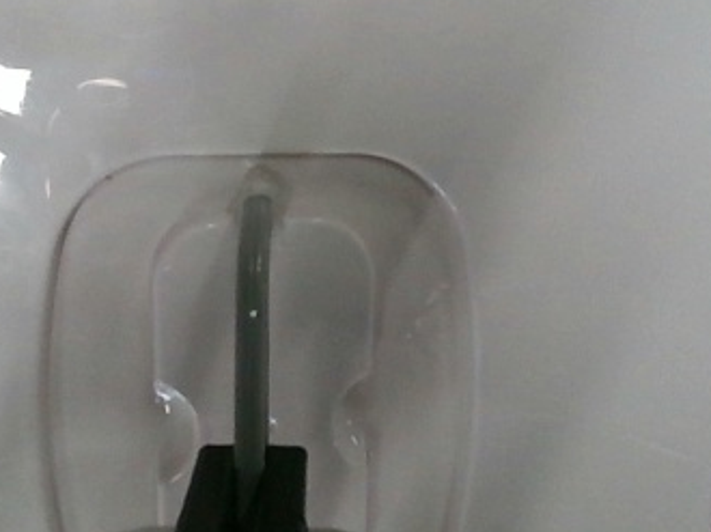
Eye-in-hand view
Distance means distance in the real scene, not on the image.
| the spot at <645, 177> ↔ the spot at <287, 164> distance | 0.07 metres |
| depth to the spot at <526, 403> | 0.19 metres |
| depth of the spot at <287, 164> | 0.17 metres |
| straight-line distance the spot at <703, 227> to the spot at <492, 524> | 0.08 metres |
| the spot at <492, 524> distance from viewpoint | 0.19 metres |
